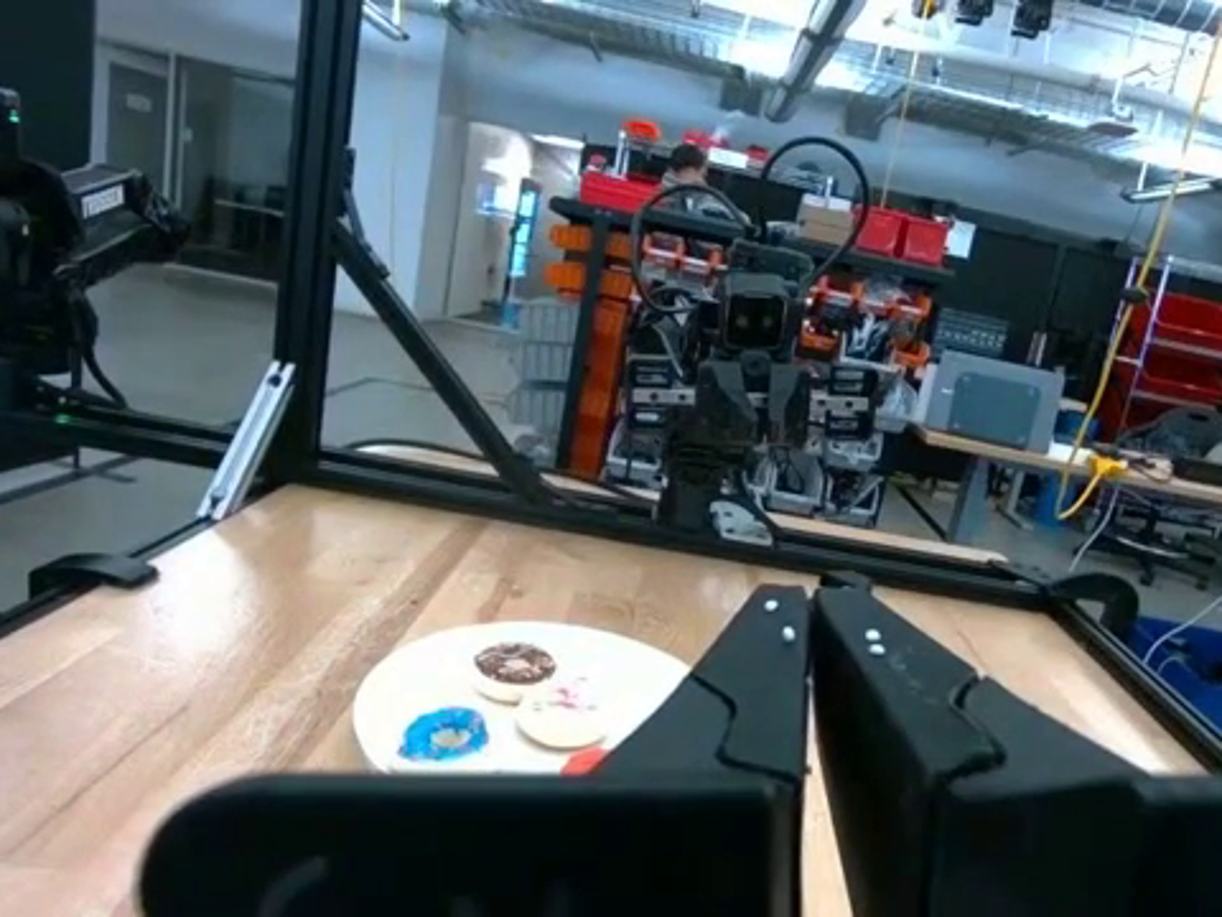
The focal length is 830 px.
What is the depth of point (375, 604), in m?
0.554
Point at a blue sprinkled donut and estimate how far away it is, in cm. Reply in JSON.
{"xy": [449, 734], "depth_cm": 39.3}
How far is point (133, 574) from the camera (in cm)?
51.7
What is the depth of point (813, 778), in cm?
43.3
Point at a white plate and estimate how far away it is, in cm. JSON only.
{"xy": [421, 683], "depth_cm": 43.6}
